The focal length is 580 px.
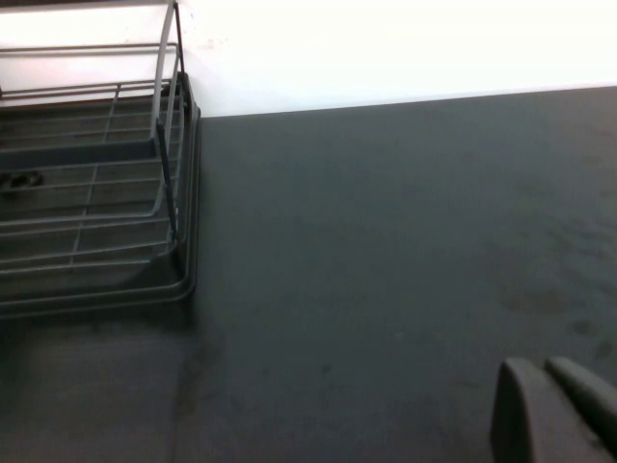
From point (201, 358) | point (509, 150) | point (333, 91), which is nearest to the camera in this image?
point (201, 358)

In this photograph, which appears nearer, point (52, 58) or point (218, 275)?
point (218, 275)

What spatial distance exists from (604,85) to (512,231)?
317 mm

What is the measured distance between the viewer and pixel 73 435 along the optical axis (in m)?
0.345

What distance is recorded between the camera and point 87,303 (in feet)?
1.378

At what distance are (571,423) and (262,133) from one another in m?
0.523

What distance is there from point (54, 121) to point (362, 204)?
333 millimetres

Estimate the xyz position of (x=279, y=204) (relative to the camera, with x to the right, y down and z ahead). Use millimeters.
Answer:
(-23, -34, 502)

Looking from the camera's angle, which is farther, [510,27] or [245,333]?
[510,27]

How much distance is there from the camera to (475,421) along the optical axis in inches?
13.79

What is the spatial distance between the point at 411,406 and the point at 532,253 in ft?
0.571

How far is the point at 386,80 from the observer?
64.7cm

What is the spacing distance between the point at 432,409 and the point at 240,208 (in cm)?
23.6

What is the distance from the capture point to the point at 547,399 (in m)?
0.095

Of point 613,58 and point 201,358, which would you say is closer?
point 201,358

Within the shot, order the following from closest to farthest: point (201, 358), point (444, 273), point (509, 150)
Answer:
point (201, 358) → point (444, 273) → point (509, 150)

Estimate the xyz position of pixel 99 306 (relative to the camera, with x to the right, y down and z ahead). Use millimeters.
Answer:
(-148, 44, 421)

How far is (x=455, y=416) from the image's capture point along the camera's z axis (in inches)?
13.88

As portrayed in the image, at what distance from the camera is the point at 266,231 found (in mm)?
477

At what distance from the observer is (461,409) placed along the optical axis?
35.6 cm

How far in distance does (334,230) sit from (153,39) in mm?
296

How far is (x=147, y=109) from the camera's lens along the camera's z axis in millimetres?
617

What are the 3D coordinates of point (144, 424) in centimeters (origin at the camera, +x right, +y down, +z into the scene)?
(-9.6, 10.7, 35.0)
